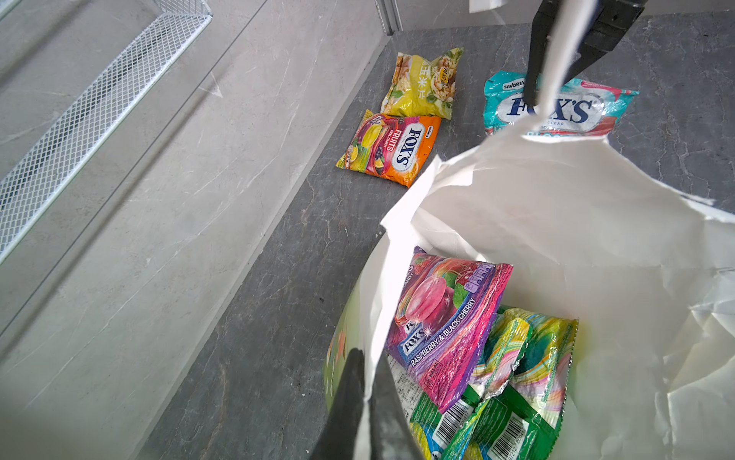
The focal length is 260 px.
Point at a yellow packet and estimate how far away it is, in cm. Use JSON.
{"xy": [419, 94], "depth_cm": 46.2}
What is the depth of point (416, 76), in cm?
46.2
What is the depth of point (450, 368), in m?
0.189
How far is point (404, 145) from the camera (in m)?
0.447
